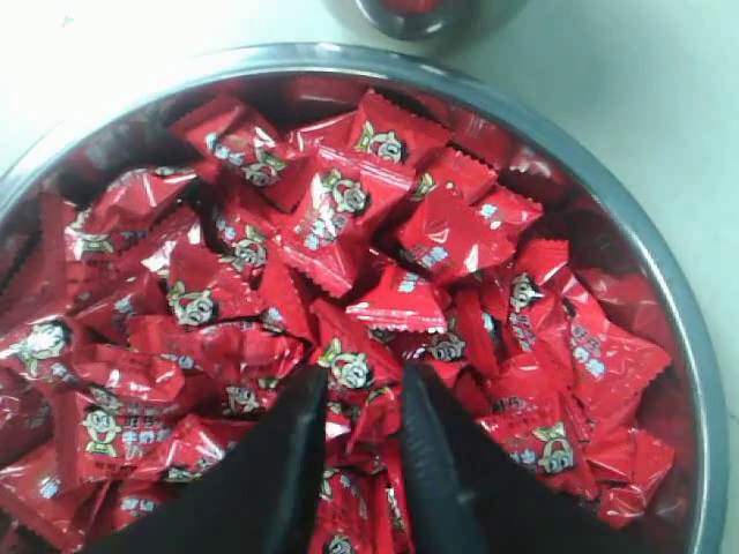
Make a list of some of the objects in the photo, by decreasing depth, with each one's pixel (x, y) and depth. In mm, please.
- red wrapped candy: [454, 171]; 178 mm
- red wrapped candy: [509, 211]; 178 mm
- red wrapped candy: [31, 492]; 177 mm
- red wrapped candy: [142, 294]; 176 mm
- red wrapped candy: [334, 130]; 174 mm
- red wrapped candy: [94, 442]; 172 mm
- red wrapped candy: [619, 506]; 172 mm
- red wrapped candy: [612, 365]; 171 mm
- red wrapped candy: [38, 350]; 171 mm
- red wrapped candy: [380, 128]; 169 mm
- round metal bowl: [290, 83]; 167 mm
- red wrapped candy: [228, 132]; 166 mm
- red wrapped candy: [343, 524]; 166 mm
- red wrapped candy: [348, 196]; 163 mm
- red wrapped candy: [402, 299]; 163 mm
- red wrapped candy: [202, 290]; 163 mm
- red wrapped candy: [445, 237]; 162 mm
- red wrapped candy: [356, 364]; 157 mm

